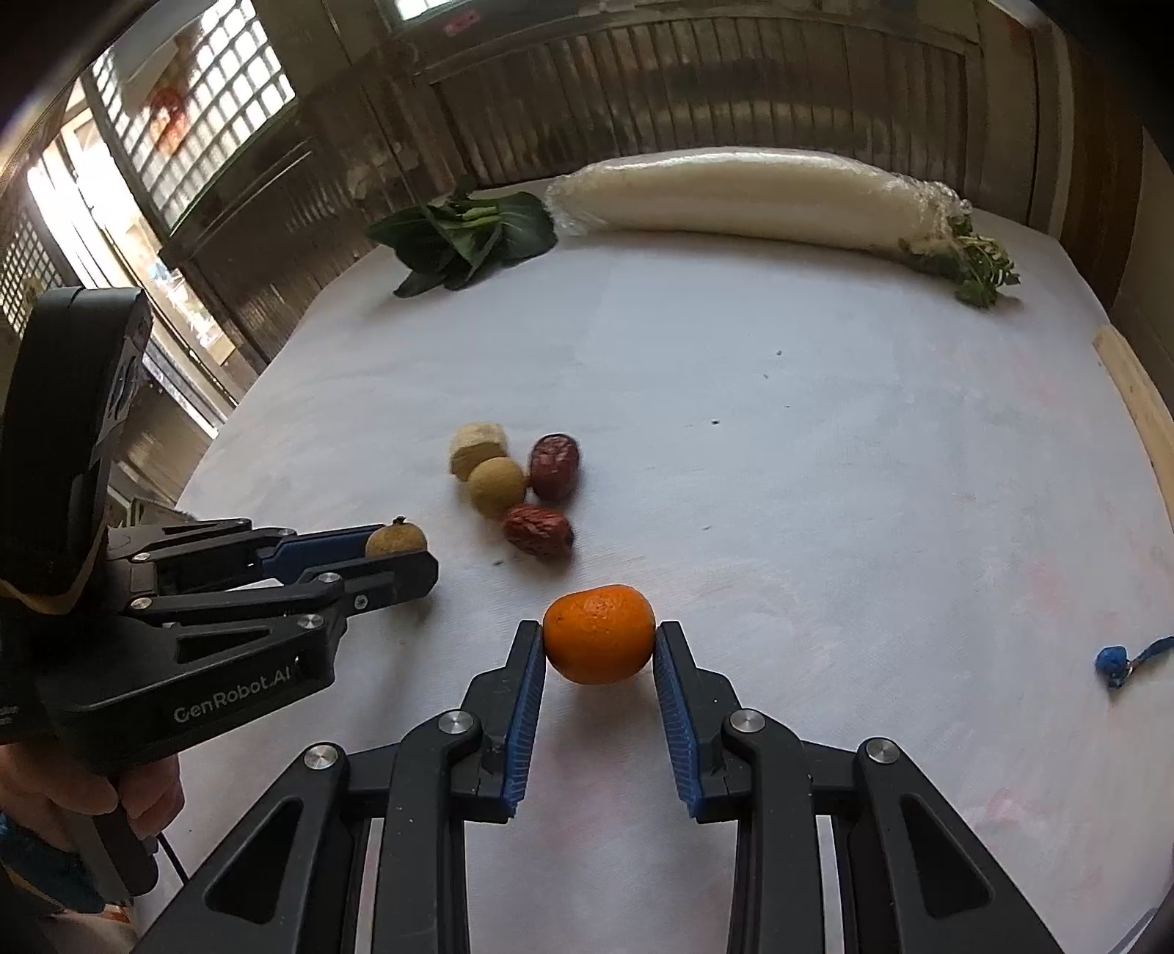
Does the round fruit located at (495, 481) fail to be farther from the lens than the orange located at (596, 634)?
no

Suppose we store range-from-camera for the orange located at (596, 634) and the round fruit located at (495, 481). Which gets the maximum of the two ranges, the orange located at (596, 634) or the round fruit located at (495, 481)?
the round fruit

